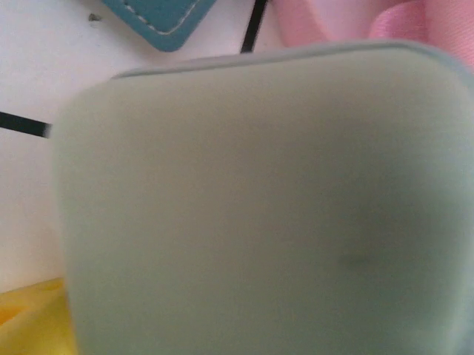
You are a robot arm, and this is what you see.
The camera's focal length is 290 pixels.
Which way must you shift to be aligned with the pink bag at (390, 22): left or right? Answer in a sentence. With respect to the fingers, the pink bag at (390, 22) is located on the right.
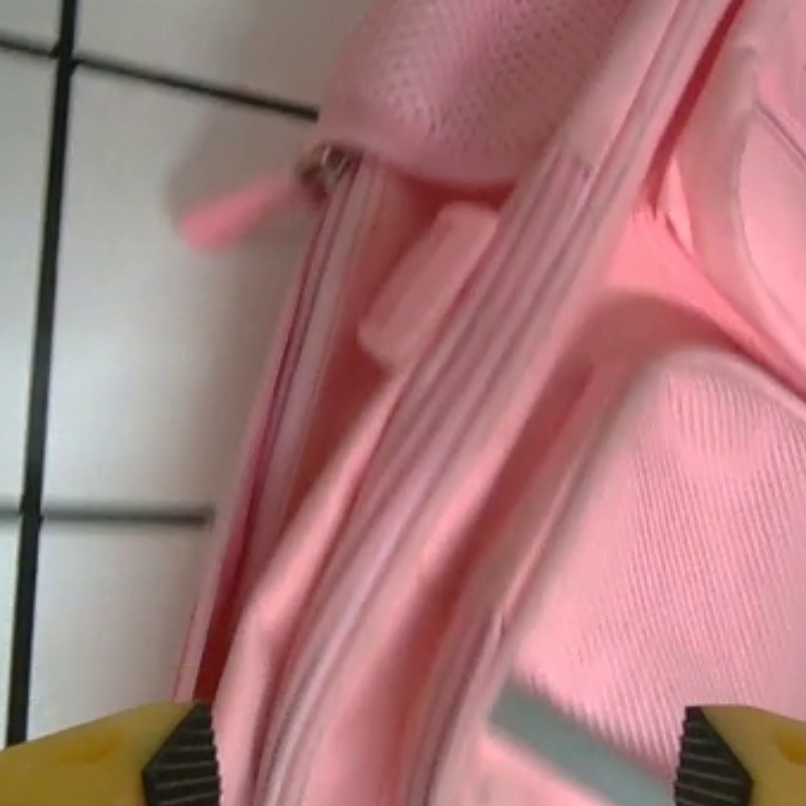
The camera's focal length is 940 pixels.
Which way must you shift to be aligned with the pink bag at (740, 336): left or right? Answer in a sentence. With respect to the fingers, the pink bag at (740, 336) is located on the right.
